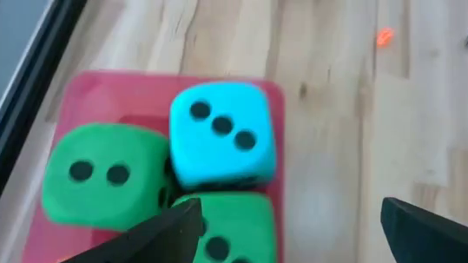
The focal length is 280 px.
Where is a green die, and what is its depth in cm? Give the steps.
Pixel: (108, 189)
Opposite edges: (104, 228), (118, 124)
Span in the image = √((118 − 104)² + (228 − 124)²) = 105 px
Real span ≈ 7.7 cm
Distance from the camera = focal length × real span / span in the image = 280 × 7.7 / 105 = 20.5 cm
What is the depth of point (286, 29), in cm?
34.9
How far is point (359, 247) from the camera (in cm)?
27.9
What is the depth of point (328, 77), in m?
0.33
